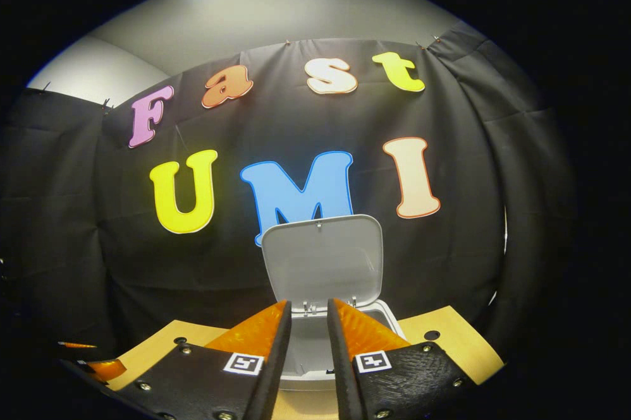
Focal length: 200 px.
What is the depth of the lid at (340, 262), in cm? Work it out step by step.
Actual span ≈ 19.1 cm
Opposite edges: (267, 271), (382, 257)
Span in pixels = √((382 − 267)² + (271 − 257)²) = 116 px
Distance from the camera = focal length × actual span ÷ span in pixels = 200 × 19.1 ÷ 116 = 32.9 cm
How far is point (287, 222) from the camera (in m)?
0.605
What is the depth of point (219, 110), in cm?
58.5
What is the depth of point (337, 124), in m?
0.576
